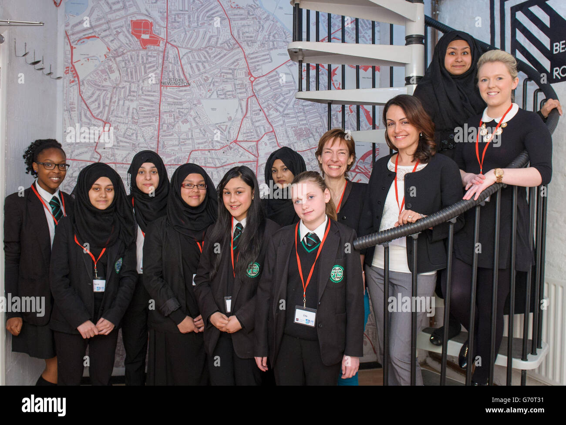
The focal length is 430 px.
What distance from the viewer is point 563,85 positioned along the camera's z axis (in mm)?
2475

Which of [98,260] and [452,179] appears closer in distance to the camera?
[452,179]

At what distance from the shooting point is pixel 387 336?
200cm

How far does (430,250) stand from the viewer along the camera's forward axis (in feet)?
6.72

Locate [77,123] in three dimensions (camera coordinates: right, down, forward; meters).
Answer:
(-1.61, -0.70, 3.38)

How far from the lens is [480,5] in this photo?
125 inches

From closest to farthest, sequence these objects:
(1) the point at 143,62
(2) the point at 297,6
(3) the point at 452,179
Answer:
1. (3) the point at 452,179
2. (2) the point at 297,6
3. (1) the point at 143,62

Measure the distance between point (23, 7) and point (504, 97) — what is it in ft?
9.57

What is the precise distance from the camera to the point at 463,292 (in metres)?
2.10

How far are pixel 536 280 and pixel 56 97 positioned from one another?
3.50 m

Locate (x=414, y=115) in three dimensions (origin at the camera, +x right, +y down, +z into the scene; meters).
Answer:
(0.63, -0.47, 2.07)

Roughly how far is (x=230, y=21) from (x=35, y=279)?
2.48 m

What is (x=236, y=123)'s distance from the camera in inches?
143

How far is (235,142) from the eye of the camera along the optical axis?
11.9 ft

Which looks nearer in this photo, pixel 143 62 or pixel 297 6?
pixel 297 6

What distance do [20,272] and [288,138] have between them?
221 centimetres

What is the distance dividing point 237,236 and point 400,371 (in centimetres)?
104

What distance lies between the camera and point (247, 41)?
11.9 ft

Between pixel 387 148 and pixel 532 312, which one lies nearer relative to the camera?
pixel 532 312

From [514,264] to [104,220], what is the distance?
2.16 metres

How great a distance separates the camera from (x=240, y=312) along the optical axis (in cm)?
215

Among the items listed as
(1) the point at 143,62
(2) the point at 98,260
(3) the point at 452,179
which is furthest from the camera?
(1) the point at 143,62

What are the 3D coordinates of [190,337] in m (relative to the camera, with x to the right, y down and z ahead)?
(-0.51, 0.70, 2.40)
